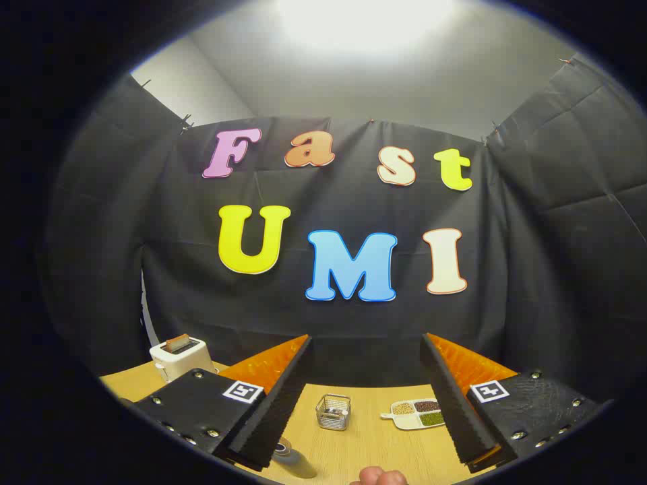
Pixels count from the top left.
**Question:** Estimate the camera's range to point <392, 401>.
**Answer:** 47.0 cm

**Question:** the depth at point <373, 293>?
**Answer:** 74.3 cm

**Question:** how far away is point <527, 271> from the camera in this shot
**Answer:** 54.1 cm

